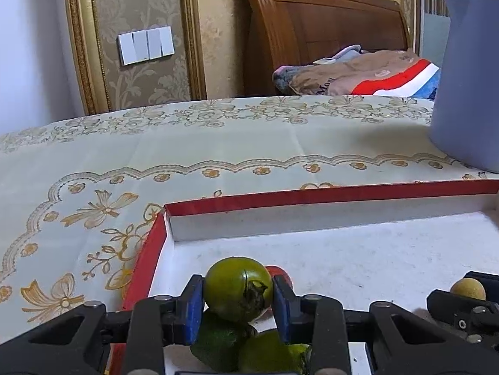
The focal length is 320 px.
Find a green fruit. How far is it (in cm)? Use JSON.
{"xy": [236, 291], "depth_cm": 13.4}
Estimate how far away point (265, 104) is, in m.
0.52
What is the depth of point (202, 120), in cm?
47.4
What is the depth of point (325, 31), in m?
1.29
